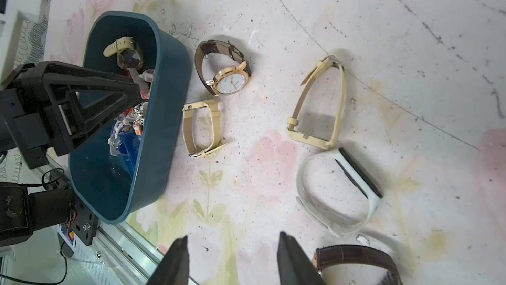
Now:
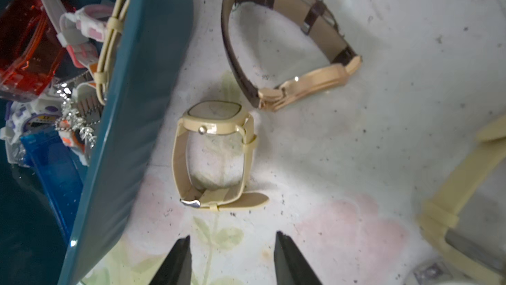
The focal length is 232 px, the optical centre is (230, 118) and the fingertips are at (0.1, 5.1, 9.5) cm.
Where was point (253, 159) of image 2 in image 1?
[222, 126]
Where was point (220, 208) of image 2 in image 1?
[207, 154]
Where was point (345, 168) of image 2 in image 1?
[262, 119]
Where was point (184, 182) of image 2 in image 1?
[191, 147]
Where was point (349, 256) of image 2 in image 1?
[273, 169]
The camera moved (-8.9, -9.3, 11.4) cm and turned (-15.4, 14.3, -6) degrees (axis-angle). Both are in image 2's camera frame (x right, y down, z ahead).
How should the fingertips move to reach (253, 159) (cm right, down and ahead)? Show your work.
Same point in image 1: (222, 126)
Lens distortion: small
With the camera's turn undone = (222, 126) rotated by (15.4, -14.3, 6) degrees = (163, 57)
Parallax in y = 57 − 159 = -102 px
Pixels from centre = 57 − 118 = -61 px
Depth = (focal length × move down − pixels from centre × move ahead) ÷ parallax = (232 × (-9.3) − (-61) × 11.4) ÷ (-102) = (-2157.6 − (-695.4)) ÷ (-102) = -1462.2 ÷ (-102) = 14.3 cm
Right of the camera = (x − centre x) × depth ÷ focal length = (253 − 230) × 14.3 ÷ 232 = 1.4 cm
Down from the camera = (y − centre y) × depth ÷ focal length = (159 − 118) × 14.3 ÷ 232 = 2.5 cm
From the fingertips = (right, down, depth) − fingertips = (1.4, 2.5, 14.3) − (0.1, 5.1, 9.5) = (1.3, -2.6, 4.8) cm
Is that point where the fingertips would close? no
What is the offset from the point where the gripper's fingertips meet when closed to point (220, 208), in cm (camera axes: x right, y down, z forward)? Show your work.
Same point in image 1: (207, 154)
Lens distortion: small
With the camera's turn undone = (207, 154) rotated by (15.4, -14.3, 6) degrees = (145, 85)
Parallax in y = 85 − 208 = -123 px
Pixels from centre = 85 − 118 = -33 px
Depth = (focal length × move down − pixels from centre × move ahead) ÷ parallax = (232 × (-9.3) − (-33) × 11.4) ÷ (-123) = (-2157.6 − (-376.2)) ÷ (-123) = -1781.4 ÷ (-123) = 14.5 cm
Right of the camera ≈ -0.6 cm
Down from the camera ≈ 5.3 cm
From the fingertips = (right, down, depth) − fingertips = (-0.6, 5.3, 14.5) − (0.1, 5.1, 9.5) = (-0.7, 0.2, 5.0) cm
Is that point where the fingertips would close? no
